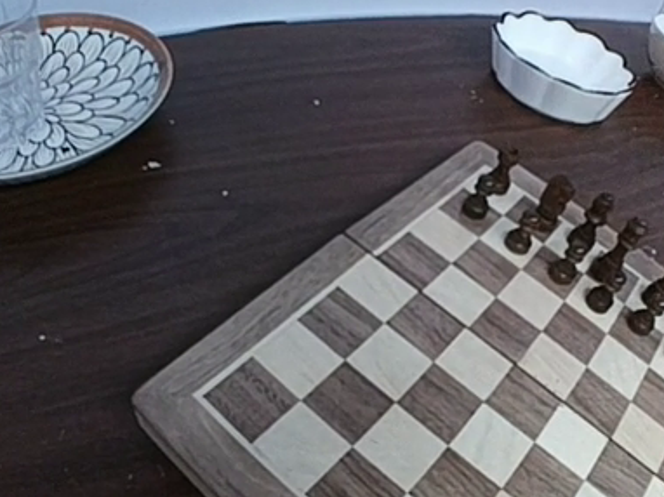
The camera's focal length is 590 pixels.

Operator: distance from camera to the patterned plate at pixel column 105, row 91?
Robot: 0.405 meters
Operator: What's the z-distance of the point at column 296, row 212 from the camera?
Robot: 0.360 meters
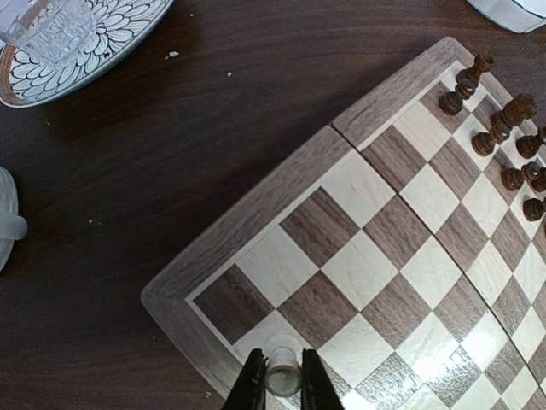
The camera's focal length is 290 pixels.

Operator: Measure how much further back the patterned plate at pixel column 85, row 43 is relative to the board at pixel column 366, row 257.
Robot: 0.045 meters
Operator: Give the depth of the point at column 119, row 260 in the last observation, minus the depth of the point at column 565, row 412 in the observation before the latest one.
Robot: -0.093 meters
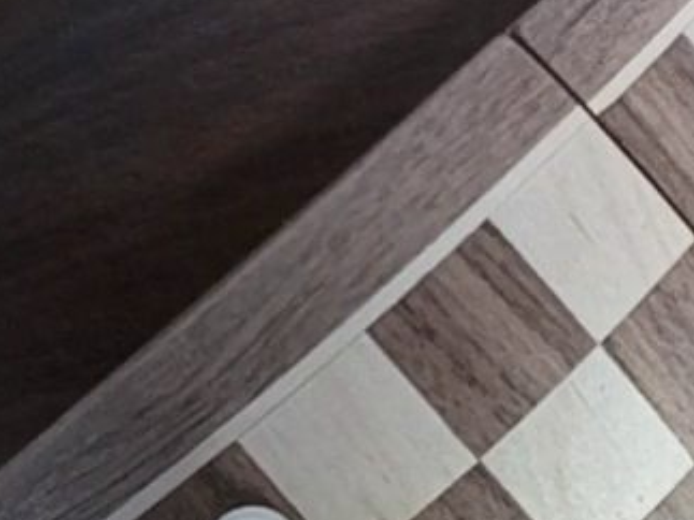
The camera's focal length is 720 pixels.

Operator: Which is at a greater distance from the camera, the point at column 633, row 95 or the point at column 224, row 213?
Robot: the point at column 224, row 213
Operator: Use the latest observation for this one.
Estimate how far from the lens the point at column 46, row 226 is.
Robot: 0.153 meters
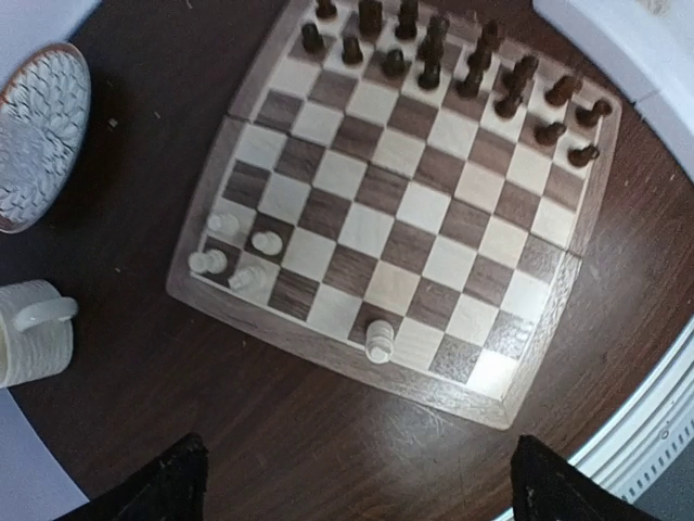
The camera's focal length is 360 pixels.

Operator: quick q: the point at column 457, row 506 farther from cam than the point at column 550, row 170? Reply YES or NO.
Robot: YES
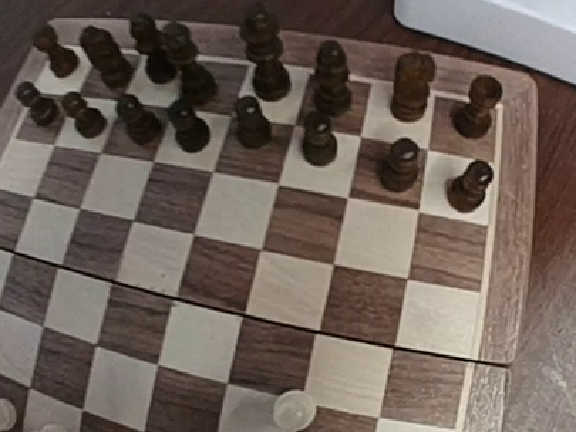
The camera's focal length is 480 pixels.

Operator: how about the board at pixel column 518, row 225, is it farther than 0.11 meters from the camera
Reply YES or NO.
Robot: YES
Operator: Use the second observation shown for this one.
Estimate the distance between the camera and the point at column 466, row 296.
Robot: 0.137 meters
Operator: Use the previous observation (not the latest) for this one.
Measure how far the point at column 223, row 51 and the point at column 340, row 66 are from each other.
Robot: 0.118 meters
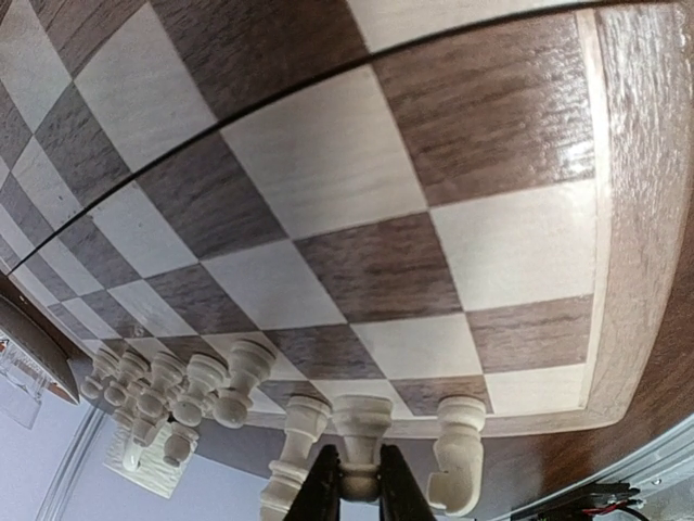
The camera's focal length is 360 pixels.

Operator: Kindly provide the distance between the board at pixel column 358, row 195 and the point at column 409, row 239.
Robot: 0.013 meters
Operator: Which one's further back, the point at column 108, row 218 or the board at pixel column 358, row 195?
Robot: the point at column 108, row 218
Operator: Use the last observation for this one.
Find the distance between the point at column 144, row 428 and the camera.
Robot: 0.154 meters
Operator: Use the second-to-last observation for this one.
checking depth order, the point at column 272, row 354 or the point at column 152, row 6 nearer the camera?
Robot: the point at column 272, row 354
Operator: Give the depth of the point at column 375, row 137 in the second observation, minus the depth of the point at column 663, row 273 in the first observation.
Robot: -0.184 meters
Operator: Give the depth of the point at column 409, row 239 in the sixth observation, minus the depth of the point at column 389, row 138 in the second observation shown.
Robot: -0.082 meters
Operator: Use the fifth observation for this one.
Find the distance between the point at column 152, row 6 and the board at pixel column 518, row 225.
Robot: 0.255 meters
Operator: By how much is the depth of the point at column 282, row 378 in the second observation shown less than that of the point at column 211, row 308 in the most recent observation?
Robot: 0.024 meters
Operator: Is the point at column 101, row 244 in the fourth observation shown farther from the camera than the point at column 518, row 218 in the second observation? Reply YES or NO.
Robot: YES
